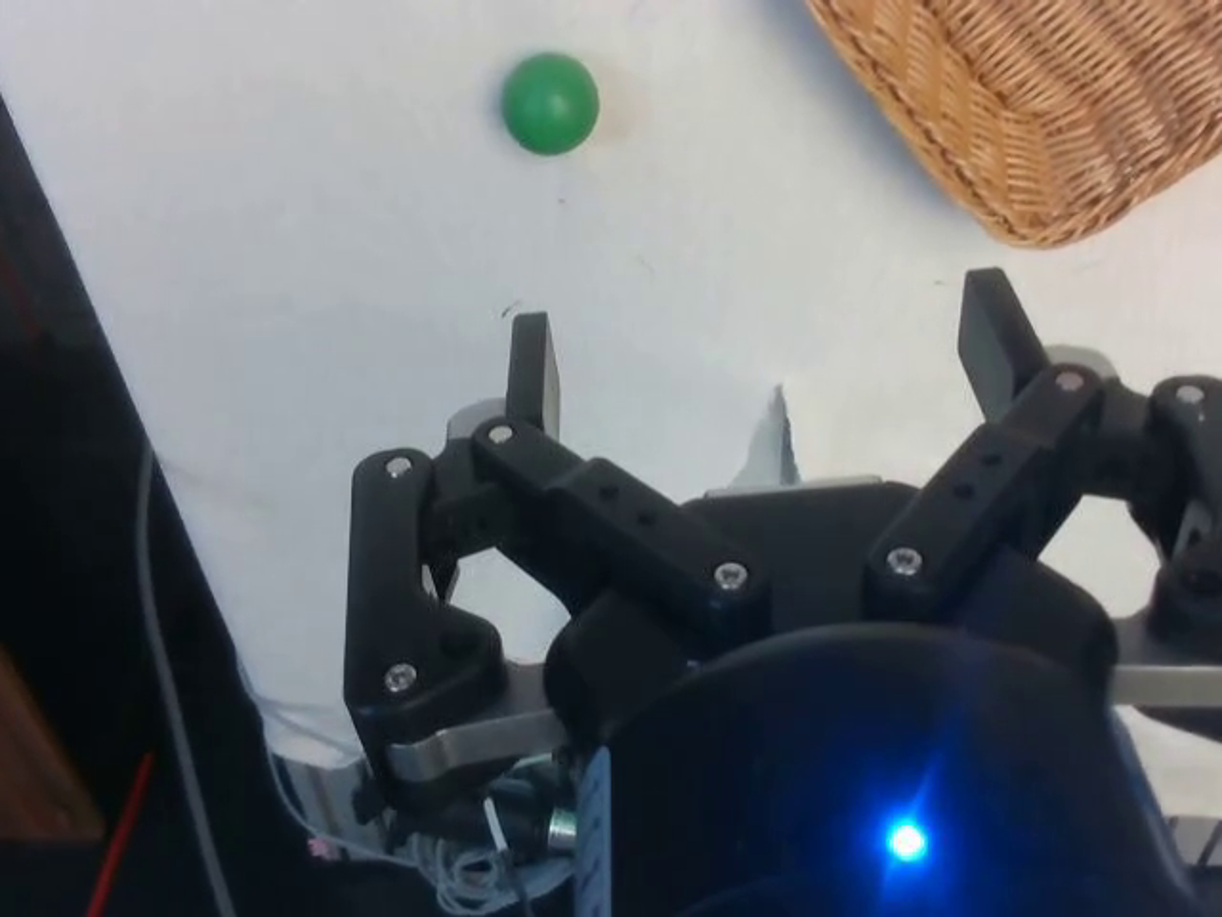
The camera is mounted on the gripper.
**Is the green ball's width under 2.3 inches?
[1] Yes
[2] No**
[1] Yes

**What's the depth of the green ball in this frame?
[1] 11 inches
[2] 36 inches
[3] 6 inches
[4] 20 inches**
[4] 20 inches

